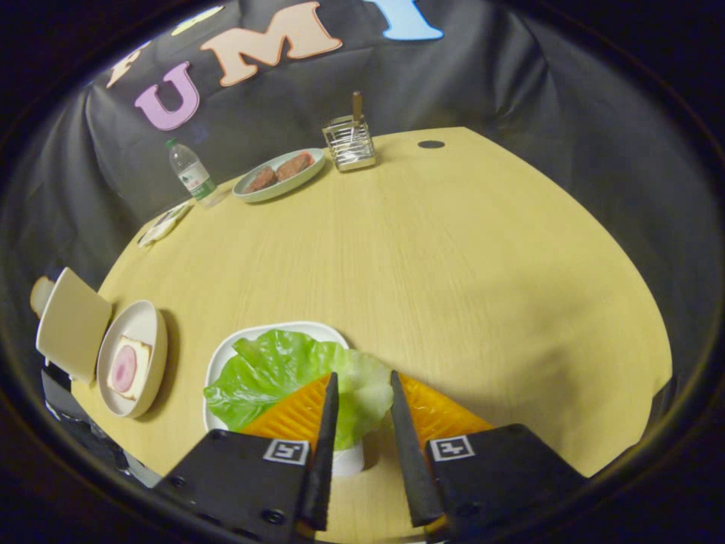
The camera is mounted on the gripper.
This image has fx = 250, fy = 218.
1. Checking: how far is the point at (x=463, y=262) from my camera right now? Use centimeters. Leave out the unit.
22.9
2. Estimate depth: the point at (x=507, y=238). Use centimeters. Leave out the unit.
24.0
3. Quick one: depth of the point at (x=301, y=134)? Use centimeters. Leave out the unit.
65.6
4. Who's closer to the camera, the point at (x=489, y=300) or the point at (x=315, y=159)?
point at (x=489, y=300)
5. What depth does the camera see the point at (x=403, y=99) at? Use centimeters. Leave out the unit.
53.8
6. The point at (x=392, y=440) is how far from the camera? Use centimeters. Leave out the unit.
13.1
